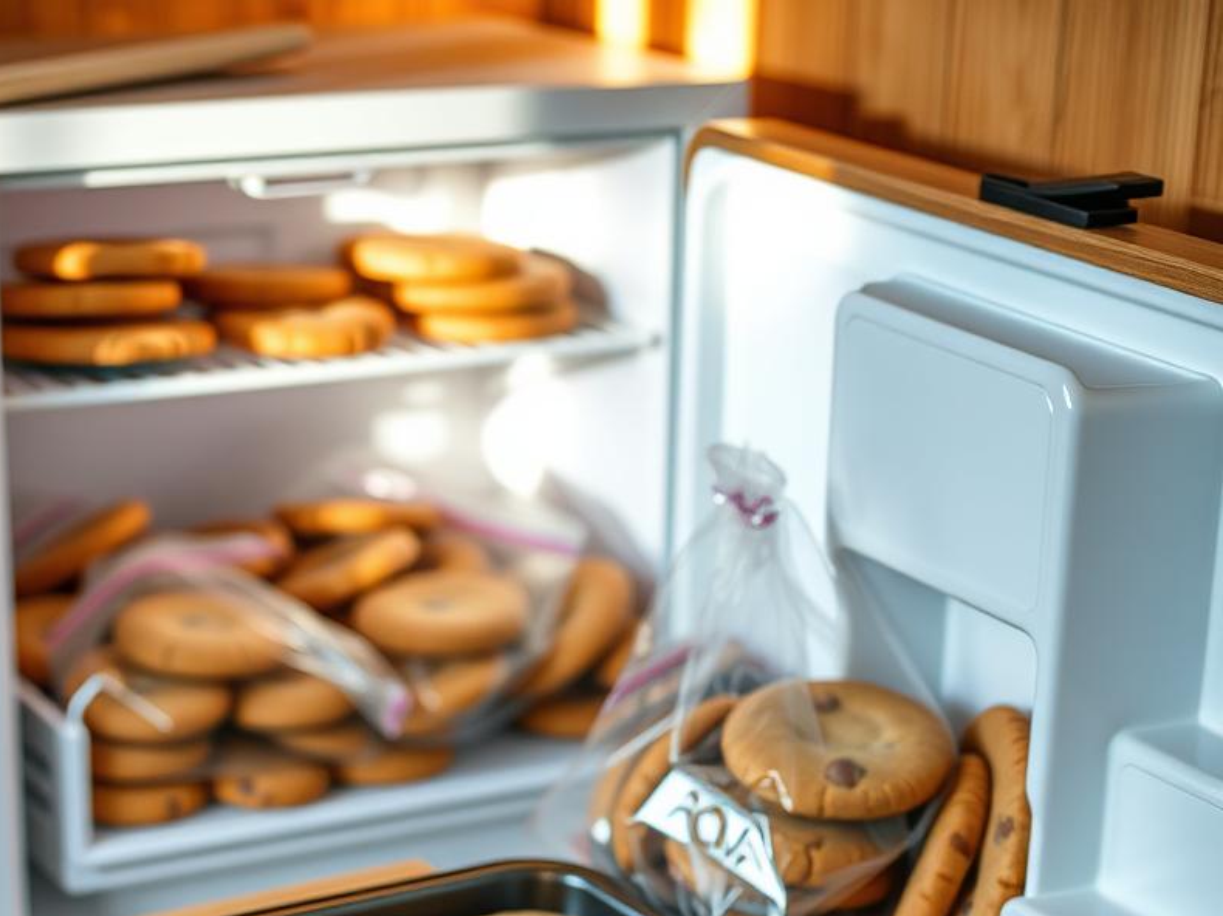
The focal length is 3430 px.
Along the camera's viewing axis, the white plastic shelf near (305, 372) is 171.8 centimetres out.
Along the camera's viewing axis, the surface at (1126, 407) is 111.7 centimetres out.
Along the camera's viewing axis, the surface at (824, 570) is 130.3 centimetres out.
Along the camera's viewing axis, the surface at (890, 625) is 129.1 centimetres out.
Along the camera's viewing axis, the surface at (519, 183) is 188.7 centimetres out.
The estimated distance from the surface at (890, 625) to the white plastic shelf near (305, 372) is 51.0 centimetres.
